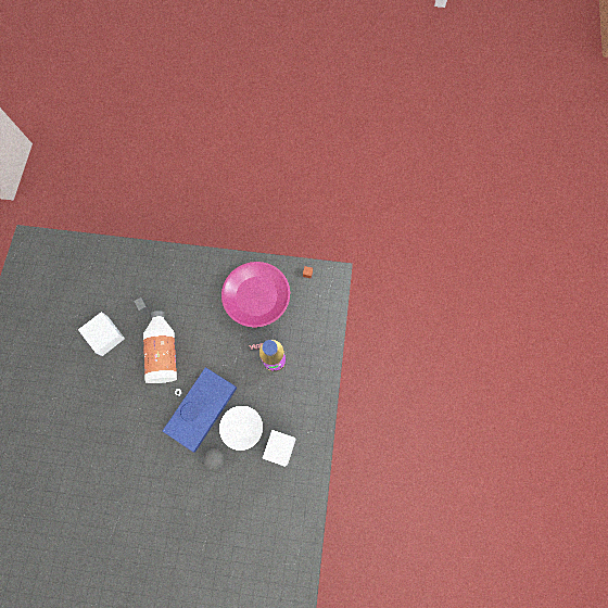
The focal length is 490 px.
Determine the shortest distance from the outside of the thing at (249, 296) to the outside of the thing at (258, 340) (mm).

13 mm.

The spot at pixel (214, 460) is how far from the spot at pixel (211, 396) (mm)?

137 mm.

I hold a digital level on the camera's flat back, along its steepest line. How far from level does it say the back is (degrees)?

17 deg.

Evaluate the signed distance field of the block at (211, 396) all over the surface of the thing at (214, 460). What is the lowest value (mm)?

23 mm.

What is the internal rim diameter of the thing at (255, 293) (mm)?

150 mm.

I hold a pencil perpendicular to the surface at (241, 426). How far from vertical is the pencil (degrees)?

1 deg.

